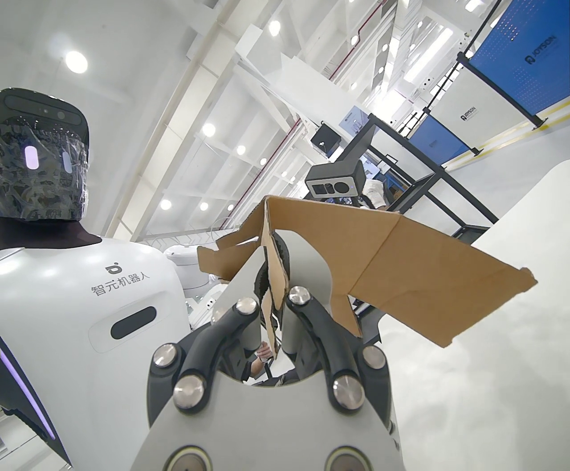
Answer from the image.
[request] How far does point (127, 147) lie from the point of view of this shot in m?
[reply] around 3.25 m
[request] Along the viewing direction, how far away is point (123, 115) in m?
[reply] around 2.95 m
[request] From where this photo was taken, how far away is point (445, 138) in m?
[reply] around 2.64 m
[request] For this image, is the camera closer to point (449, 42) or not, when compared with point (499, 90)? (Y/N)
[reply] N
[request] Is point (408, 163) less than 5 m away from where the picture was taken? (Y/N)
[reply] Y
[request] If you measured straight from point (449, 42) to point (408, 163) with a ruler, what would you get in m?
[reply] around 3.35 m
